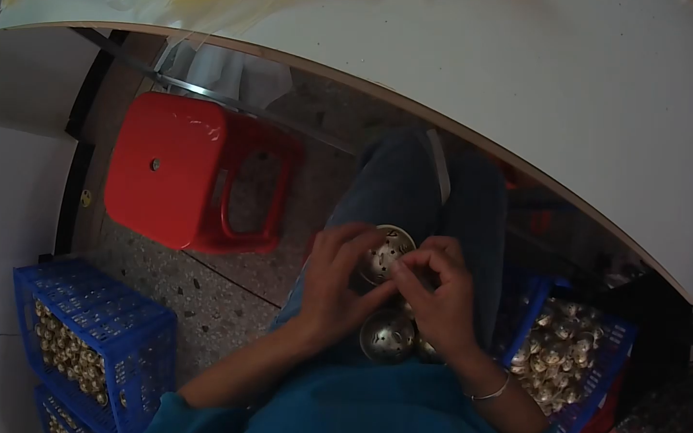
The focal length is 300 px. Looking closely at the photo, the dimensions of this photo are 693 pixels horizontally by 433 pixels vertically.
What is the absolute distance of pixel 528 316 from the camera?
49.1 cm

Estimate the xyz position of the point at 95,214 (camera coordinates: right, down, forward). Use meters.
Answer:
(-1.095, -0.012, 0.949)

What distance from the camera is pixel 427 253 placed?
252 mm

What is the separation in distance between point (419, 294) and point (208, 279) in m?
0.872

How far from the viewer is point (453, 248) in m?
0.262

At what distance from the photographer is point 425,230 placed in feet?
1.091

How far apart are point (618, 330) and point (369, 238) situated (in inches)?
34.47

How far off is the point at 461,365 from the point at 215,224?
47.3cm

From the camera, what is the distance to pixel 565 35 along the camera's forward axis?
0.390 ft

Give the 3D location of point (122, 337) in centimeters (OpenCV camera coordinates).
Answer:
(-71.7, 37.6, 68.1)

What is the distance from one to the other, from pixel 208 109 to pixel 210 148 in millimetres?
72

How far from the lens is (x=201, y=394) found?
240 mm

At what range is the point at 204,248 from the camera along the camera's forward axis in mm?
528

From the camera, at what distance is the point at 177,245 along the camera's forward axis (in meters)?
0.494

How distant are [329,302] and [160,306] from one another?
994 mm

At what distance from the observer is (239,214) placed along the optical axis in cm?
92.9

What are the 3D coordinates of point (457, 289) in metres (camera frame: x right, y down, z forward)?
(0.092, 0.060, 0.228)
